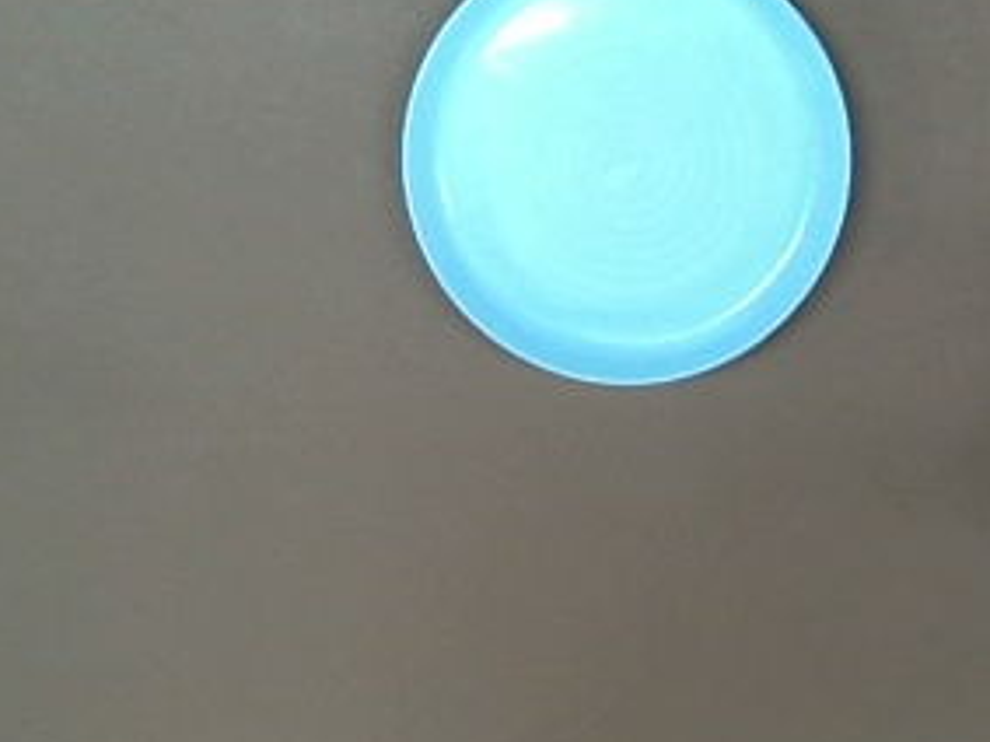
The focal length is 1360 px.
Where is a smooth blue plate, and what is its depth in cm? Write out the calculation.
Pixel: (627, 162)
Edge pixels: (404, 159), (851, 159)
Span in pixels = 851 − 404 = 447 px
Actual span ≈ 18.6 cm
Depth = focal length × actual span / span in pixels = 1360 × 18.6 / 447 = 56.6 cm
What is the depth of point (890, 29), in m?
0.560
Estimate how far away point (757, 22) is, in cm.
55.2
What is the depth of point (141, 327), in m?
0.608
